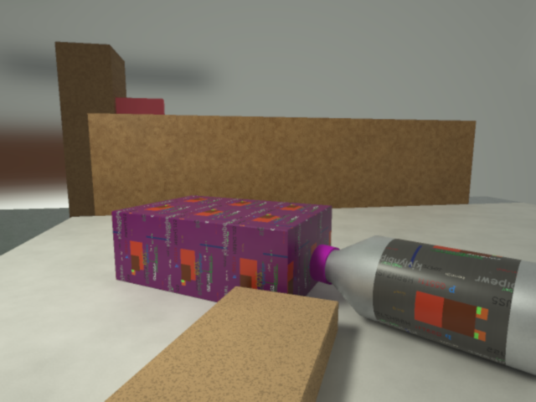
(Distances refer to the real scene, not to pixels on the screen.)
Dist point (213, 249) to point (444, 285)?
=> Around 16.2 centimeters.
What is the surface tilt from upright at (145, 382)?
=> Around 90°.
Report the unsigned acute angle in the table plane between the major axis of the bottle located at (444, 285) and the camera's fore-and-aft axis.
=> Around 49°.
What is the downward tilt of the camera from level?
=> Around 9°.
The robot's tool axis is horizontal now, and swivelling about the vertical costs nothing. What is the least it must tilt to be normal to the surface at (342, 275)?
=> Around 7°.
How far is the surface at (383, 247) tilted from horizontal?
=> Around 25°.
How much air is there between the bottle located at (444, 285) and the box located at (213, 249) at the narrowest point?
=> Around 0.6 centimeters.
